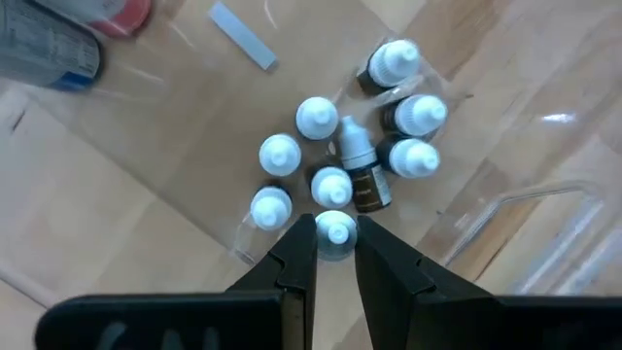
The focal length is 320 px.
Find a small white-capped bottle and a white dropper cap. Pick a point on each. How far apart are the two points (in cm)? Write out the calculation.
Small white-capped bottle: at (337, 236), depth ~ 9.5 cm
White dropper cap: at (279, 151), depth ~ 13.4 cm
Difference in the image plane ~ 3.6 cm
Depth difference = 13.4 - 9.5 = 3.9 cm
Distance = sqrt(difference in the image plane**2 + depth difference**2) = sqrt(3.6**2 + 3.9**2) = 5.3 cm
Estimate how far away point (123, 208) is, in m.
0.17
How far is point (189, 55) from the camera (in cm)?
15.9
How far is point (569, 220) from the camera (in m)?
0.19
